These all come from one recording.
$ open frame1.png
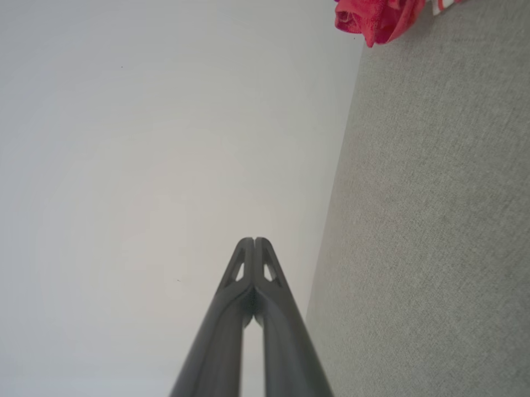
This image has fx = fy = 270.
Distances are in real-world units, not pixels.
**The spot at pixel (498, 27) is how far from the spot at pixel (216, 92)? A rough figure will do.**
458 mm

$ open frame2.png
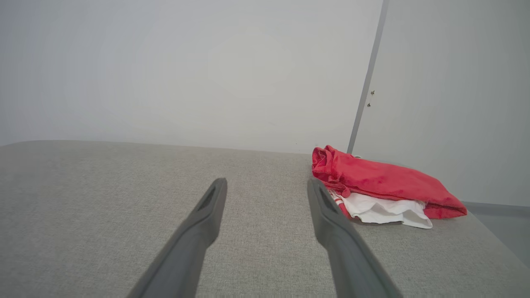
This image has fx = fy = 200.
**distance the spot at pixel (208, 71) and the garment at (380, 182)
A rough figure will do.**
516 mm

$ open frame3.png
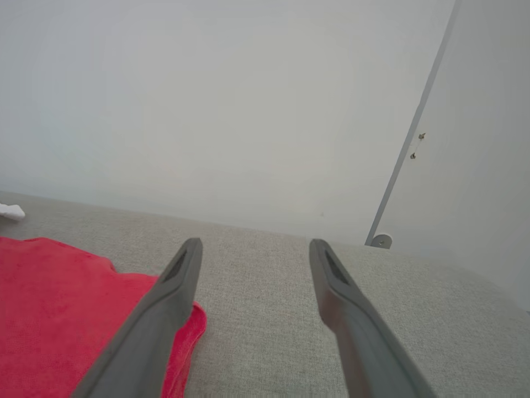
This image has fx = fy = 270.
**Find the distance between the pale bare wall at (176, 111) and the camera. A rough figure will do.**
478 mm

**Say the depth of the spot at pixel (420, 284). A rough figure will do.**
316 mm

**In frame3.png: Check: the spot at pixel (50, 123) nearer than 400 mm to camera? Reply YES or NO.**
NO

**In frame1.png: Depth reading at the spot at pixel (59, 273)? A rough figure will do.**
572 mm

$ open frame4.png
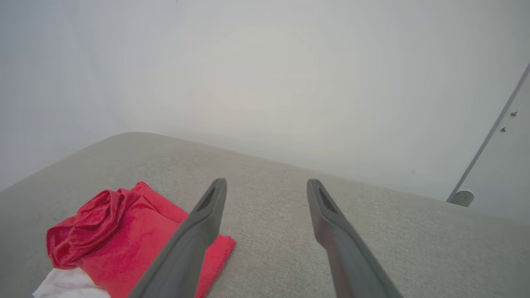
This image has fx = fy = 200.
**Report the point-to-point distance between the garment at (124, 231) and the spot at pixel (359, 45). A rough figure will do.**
535 mm

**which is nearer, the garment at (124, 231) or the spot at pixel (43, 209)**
the garment at (124, 231)

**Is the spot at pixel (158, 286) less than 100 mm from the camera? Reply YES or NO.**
YES

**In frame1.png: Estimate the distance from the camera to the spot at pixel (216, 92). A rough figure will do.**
530 mm

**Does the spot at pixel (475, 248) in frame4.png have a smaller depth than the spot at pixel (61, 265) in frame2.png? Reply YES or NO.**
NO

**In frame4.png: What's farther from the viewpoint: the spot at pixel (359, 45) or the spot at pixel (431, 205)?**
the spot at pixel (359, 45)

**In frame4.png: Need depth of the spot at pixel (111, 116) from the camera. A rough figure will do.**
983 mm

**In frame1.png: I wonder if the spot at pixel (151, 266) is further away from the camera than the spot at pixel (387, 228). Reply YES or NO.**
YES

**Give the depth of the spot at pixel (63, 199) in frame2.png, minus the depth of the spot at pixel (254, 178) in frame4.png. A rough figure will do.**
-130 mm

